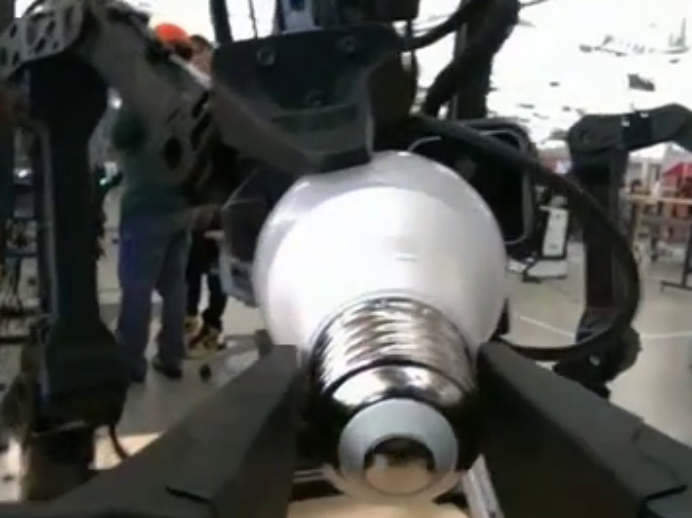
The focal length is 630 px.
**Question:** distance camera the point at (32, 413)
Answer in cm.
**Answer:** Its depth is about 49.8 cm.

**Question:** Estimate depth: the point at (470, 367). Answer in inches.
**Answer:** Around 4.0 in.

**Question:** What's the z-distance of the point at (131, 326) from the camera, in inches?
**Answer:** The depth is 111.8 in.

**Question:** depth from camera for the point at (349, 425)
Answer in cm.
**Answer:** Roughly 9.2 cm.

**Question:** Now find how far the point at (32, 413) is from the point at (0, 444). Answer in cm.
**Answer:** I'd say 14.1 cm.

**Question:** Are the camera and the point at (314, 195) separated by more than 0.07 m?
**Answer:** yes

